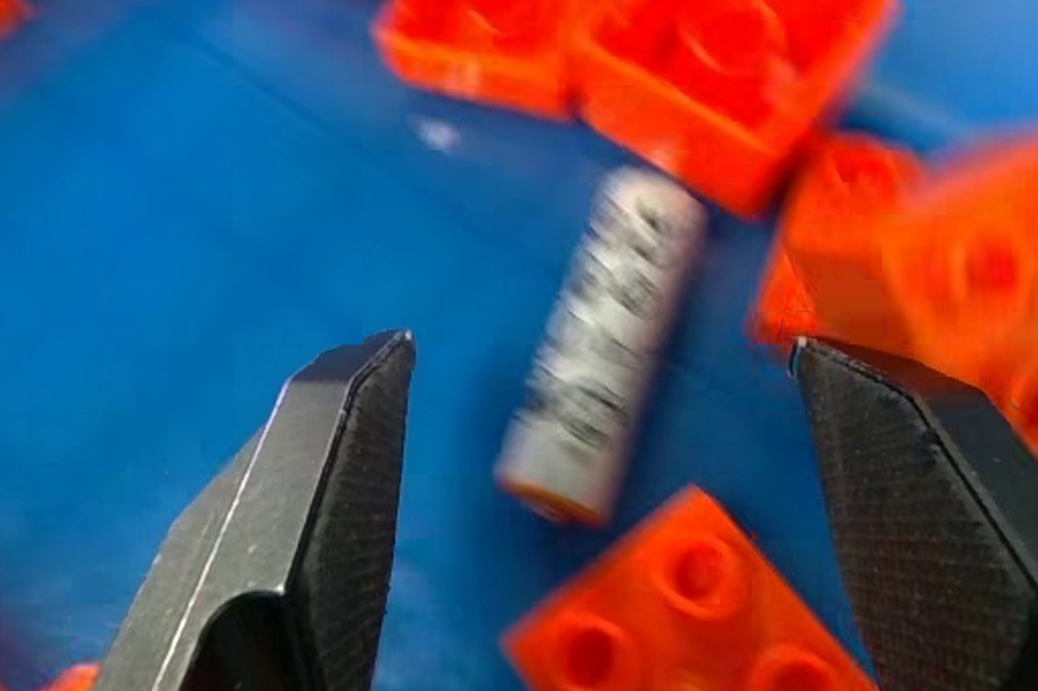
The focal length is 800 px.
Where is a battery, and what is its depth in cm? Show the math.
Pixel: (607, 333)
Endpoints: (544, 516), (661, 175)
Span in the image = √((661 - 544)² + (516 - 175)²) = 361 px
Physical span ≈ 5.7 cm
Depth = focal length × physical span / span in the image = 800 × 5.7 / 361 = 12.6 cm
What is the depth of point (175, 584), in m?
0.061
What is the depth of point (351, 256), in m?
0.142
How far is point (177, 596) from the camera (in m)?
0.060
